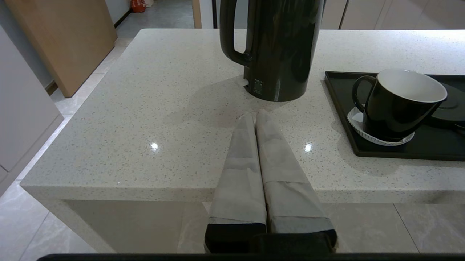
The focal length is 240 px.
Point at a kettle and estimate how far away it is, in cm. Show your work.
Location: (279, 47)
Edge pixels: (222, 51), (314, 51)
Size in the image = 314 - 222 = 92 px
Real size ≈ 17.2 cm
Depth = focal length · real size / size in the image = 240 · 17.2 / 92 = 44.9 cm
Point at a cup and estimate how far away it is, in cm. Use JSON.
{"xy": [399, 101], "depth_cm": 32.7}
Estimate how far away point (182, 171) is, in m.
0.357
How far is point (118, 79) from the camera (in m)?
0.541
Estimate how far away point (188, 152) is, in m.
0.385
